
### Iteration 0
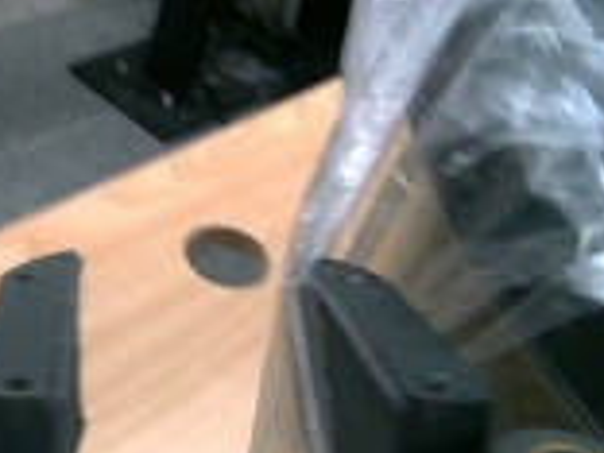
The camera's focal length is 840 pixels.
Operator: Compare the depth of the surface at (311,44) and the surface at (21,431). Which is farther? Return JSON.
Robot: {"answer": "surface at (311,44)"}
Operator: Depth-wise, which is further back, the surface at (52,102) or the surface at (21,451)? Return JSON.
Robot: {"answer": "surface at (52,102)"}

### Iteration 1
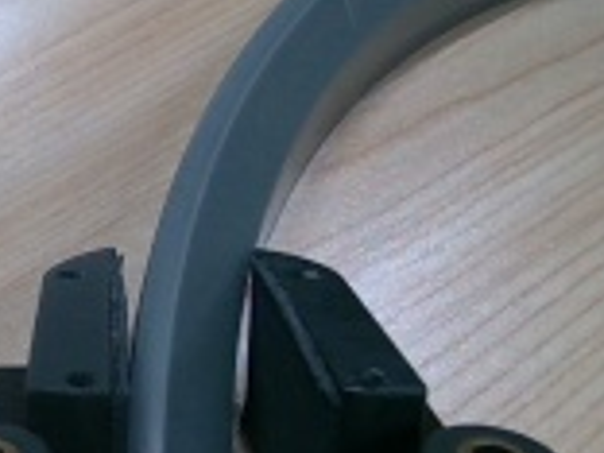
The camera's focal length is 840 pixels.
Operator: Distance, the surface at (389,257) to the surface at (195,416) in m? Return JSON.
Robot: {"answer_m": 0.05}

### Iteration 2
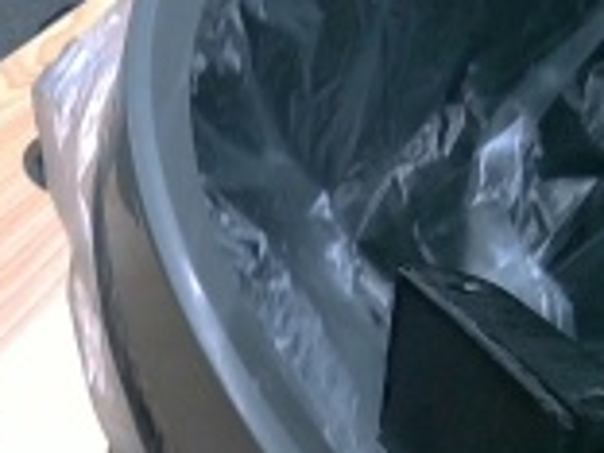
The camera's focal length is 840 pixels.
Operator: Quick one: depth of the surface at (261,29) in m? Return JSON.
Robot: {"answer_m": 0.20}

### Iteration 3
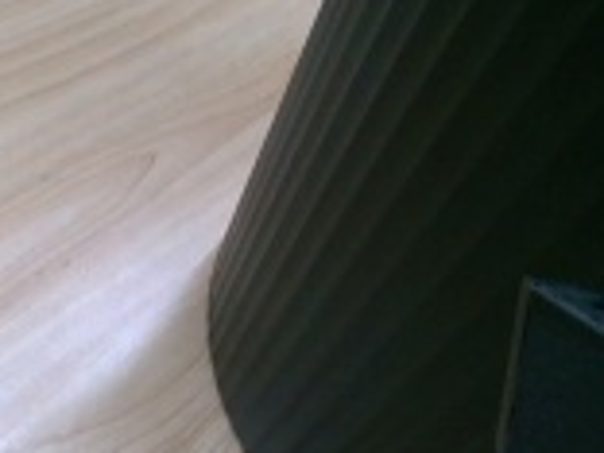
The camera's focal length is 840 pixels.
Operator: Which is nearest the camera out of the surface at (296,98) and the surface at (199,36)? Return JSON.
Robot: {"answer": "surface at (296,98)"}
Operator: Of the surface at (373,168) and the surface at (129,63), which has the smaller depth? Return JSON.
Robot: {"answer": "surface at (373,168)"}
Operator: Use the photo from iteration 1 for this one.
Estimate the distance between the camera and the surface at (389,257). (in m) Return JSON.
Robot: {"answer_m": 0.13}
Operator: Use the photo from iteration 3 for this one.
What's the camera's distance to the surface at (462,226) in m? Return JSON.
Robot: {"answer_m": 0.17}
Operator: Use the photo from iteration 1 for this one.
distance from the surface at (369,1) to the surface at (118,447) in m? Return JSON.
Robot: {"answer_m": 0.08}
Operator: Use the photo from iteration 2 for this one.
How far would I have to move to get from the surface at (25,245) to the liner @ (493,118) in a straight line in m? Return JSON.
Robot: {"answer_m": 0.27}
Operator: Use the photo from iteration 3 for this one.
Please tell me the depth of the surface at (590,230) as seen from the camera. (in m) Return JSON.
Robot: {"answer_m": 0.13}
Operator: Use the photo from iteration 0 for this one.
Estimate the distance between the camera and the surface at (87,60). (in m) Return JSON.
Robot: {"answer_m": 1.74}
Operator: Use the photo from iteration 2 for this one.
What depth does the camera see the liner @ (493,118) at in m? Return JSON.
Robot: {"answer_m": 0.28}
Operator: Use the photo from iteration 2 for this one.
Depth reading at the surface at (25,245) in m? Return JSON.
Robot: {"answer_m": 0.44}
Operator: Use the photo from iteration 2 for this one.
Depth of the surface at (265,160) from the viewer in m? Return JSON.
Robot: {"answer_m": 0.21}
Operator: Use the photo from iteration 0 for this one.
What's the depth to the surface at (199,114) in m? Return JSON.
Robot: {"answer_m": 1.69}
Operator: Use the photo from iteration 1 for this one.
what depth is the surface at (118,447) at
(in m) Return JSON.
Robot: {"answer_m": 0.08}
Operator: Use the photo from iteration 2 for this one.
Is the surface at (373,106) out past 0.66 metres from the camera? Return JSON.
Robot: {"answer": false}
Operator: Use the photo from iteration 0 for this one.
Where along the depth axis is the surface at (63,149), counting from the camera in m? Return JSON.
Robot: {"answer_m": 1.53}
